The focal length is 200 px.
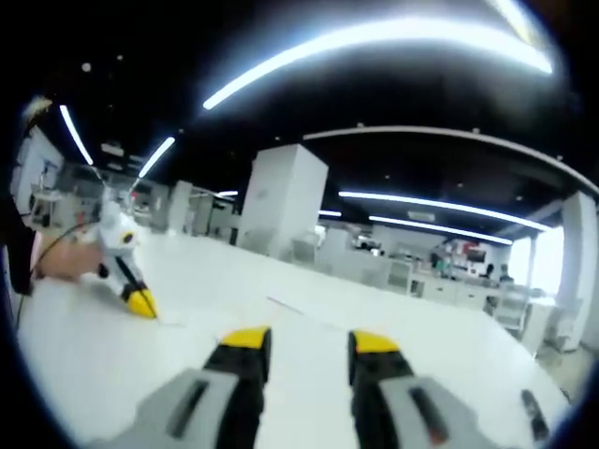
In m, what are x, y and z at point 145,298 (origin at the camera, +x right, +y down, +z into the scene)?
(-0.255, 0.095, 0.224)

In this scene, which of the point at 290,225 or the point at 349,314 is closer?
the point at 349,314

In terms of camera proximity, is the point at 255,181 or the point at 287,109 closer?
the point at 287,109

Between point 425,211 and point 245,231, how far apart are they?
13.920 feet

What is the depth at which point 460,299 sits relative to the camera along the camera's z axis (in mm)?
1632

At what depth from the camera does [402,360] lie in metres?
0.07

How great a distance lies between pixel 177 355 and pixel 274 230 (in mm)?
2688

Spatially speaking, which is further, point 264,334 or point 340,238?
point 340,238

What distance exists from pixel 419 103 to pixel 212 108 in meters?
3.05

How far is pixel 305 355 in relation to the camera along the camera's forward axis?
254mm

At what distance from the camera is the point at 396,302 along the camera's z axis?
2.192 feet

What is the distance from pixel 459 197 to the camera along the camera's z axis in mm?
3522

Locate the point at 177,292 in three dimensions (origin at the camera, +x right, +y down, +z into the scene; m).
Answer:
(-0.285, 0.119, 0.356)

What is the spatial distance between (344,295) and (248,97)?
2869 millimetres

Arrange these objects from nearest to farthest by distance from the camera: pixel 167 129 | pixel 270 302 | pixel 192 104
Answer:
1. pixel 270 302
2. pixel 192 104
3. pixel 167 129

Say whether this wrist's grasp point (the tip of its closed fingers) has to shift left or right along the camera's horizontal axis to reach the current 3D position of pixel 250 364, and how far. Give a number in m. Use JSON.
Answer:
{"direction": "left", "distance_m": 0.035}

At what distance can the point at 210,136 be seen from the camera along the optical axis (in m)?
3.19

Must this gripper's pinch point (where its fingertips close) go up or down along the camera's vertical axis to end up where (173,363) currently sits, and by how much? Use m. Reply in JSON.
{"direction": "down", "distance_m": 0.088}

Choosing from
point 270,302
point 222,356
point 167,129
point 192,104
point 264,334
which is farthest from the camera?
point 167,129

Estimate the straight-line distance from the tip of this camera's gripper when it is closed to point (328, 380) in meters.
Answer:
0.14

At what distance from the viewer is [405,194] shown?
4224 millimetres

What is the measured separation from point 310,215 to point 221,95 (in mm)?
2387

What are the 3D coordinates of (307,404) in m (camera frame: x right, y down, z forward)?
(0.001, 0.170, 0.149)

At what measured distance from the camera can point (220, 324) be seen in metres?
0.29

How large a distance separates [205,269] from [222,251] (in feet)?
1.79

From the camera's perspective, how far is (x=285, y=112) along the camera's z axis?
2.51 metres

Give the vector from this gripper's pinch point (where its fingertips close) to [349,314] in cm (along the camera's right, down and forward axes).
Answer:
(9.9, 13.9, 34.2)
